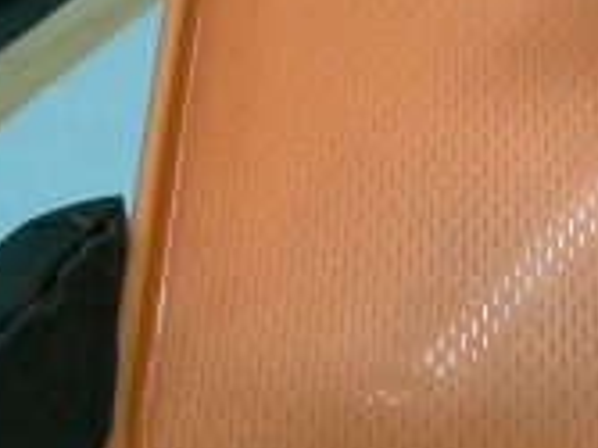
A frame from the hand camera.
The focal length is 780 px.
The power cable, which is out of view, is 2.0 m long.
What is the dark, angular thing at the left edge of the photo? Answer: It looks like a finger of the robot's gripper.
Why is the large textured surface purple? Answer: It isn't purple; the large textured surface is orange.
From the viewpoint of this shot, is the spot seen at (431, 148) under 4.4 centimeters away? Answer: no
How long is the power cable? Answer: 2.0 m
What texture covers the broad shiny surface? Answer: Rows of small, short dashes
